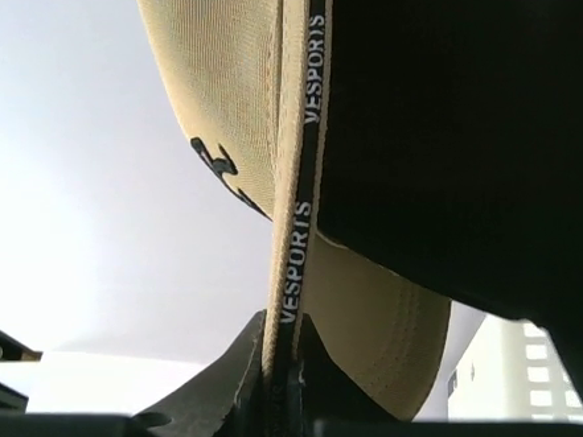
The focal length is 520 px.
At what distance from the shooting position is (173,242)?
708mm

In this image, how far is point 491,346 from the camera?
687 mm

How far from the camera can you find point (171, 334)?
1032mm

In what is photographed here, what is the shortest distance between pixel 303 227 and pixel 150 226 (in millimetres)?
613

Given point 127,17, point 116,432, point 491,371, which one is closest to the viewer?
point 116,432

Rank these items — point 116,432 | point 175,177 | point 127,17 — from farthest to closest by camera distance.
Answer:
point 175,177, point 127,17, point 116,432

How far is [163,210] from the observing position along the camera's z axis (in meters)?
0.64

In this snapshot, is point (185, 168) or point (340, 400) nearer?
point (340, 400)

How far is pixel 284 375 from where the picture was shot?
96mm

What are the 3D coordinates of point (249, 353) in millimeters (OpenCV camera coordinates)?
(-9, 28, 104)

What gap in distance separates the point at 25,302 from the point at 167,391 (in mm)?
358

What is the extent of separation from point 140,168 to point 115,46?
17.1cm

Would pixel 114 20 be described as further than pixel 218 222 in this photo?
No

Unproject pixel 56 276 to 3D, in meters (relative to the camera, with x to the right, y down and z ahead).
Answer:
(-0.386, 0.096, 0.851)

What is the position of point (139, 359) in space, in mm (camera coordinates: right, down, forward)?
(-351, 327, 1180)

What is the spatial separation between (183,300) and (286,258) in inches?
31.93

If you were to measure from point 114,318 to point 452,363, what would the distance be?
2.171 feet

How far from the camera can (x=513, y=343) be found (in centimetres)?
57.8

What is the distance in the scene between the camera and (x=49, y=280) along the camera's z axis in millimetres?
864

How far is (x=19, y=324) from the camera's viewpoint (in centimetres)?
108.0

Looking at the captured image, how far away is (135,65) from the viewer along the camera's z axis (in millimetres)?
438

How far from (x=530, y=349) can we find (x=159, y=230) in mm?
467

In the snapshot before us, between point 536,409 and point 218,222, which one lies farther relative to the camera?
point 218,222
